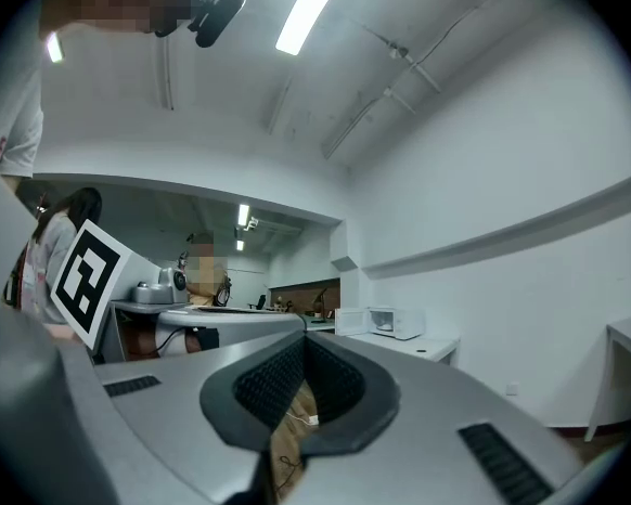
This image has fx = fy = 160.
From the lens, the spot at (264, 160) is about 184.8 centimeters away.
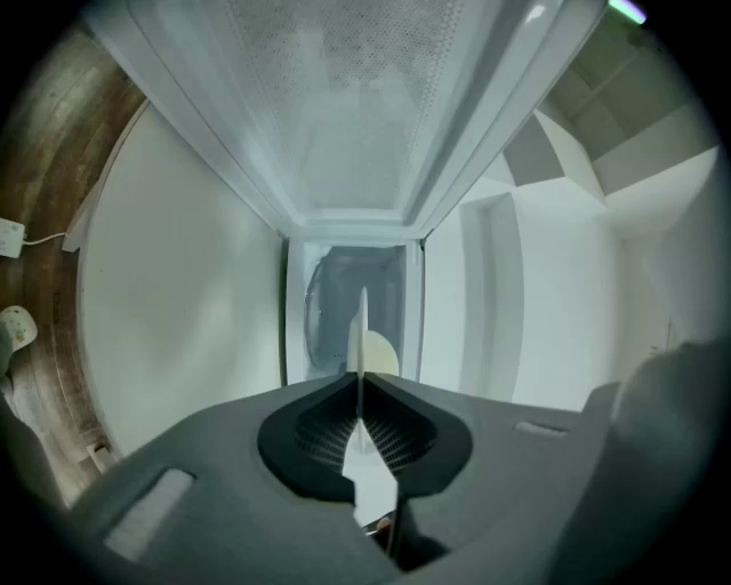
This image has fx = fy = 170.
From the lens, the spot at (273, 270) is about 26.4 centimeters away.
